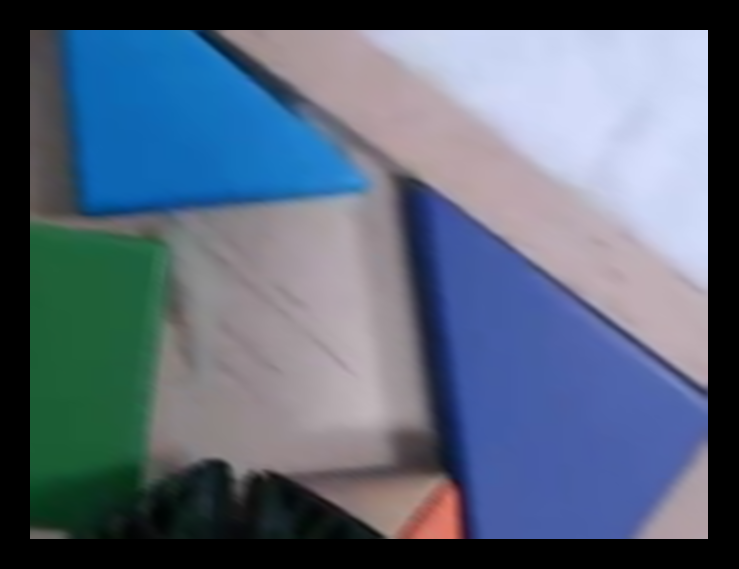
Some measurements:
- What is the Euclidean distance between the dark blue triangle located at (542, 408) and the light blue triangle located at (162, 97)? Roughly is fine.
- 6 centimetres
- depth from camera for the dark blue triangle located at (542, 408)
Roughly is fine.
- 14 centimetres
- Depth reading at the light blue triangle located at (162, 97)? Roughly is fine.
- 13 centimetres
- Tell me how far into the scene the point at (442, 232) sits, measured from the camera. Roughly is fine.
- 13 centimetres
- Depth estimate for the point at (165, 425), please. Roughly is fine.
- 13 centimetres
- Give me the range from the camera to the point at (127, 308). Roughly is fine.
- 13 centimetres
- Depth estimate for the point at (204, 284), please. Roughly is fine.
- 13 centimetres
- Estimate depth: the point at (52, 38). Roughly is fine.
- 13 centimetres
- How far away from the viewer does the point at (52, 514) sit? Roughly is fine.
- 13 centimetres
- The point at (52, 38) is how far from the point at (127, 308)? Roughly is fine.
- 3 centimetres
